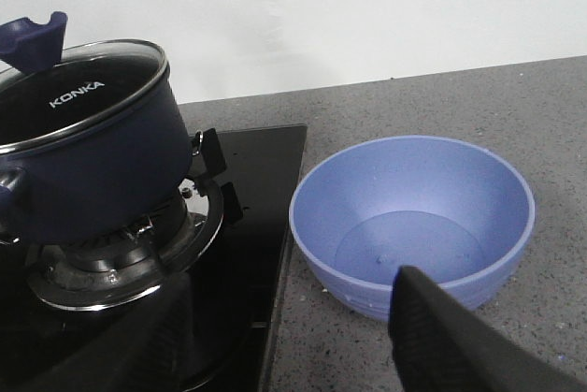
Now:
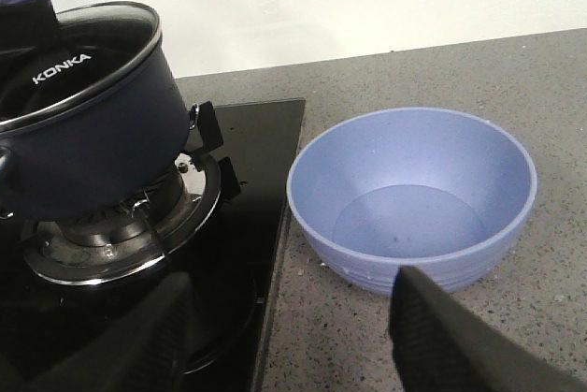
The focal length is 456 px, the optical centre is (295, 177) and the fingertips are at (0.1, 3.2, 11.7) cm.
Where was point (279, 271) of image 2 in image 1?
[281, 297]
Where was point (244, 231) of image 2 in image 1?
[246, 256]
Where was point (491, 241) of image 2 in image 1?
[491, 269]
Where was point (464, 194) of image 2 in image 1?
[464, 220]
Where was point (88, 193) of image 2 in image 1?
[94, 218]
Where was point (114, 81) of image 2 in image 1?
[124, 107]
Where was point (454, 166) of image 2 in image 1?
[454, 193]
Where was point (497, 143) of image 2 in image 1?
[495, 171]
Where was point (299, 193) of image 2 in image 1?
[301, 218]
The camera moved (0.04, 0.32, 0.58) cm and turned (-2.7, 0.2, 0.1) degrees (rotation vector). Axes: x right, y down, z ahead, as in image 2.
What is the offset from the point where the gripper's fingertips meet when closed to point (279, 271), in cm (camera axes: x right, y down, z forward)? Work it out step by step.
Match in image 1: (281, 297)
Lens distortion: small
Corrected for the turn = (281, 297) rotated by (2.7, -0.2, -0.1) degrees = (280, 274)
Shift in y = 274 - 271 = 3 px, too small to triangulate
Estimated depth ≈ 33.7 cm
Right of the camera = (x - centre x) * depth / focal length = (279 - 295) * 33.7 / 456 = -1.2 cm
Down from the camera = (y - centre y) * depth / focal length = (271 - 177) * 33.7 / 456 = 6.9 cm
Offset = (right, down, depth) - fingertips = (-1.2, 6.9, 33.7) - (0.1, 3.2, 11.7) = (-1.3, 3.7, 22.0) cm
If I closed now, would that point be between the fingertips? no
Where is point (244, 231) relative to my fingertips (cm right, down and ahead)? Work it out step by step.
Match in image 1: (246, 256)
Lens distortion: small
Corrected for the turn = (246, 256) rotated by (2.7, -0.2, -0.1) degrees = (245, 234)
Shift in y = 234 - 231 = 3 px, too small to triangulate
Estimated depth ≈ 37.2 cm
Right of the camera = (x - centre x) * depth / focal length = (244 - 295) * 37.2 / 456 = -4.2 cm
Down from the camera = (y - centre y) * depth / focal length = (231 - 177) * 37.2 / 456 = 4.4 cm
Offset = (right, down, depth) - fingertips = (-4.2, 4.4, 37.2) - (0.1, 3.2, 11.7) = (-4.3, 1.2, 25.5) cm
If I closed now, would that point be between the fingertips? no
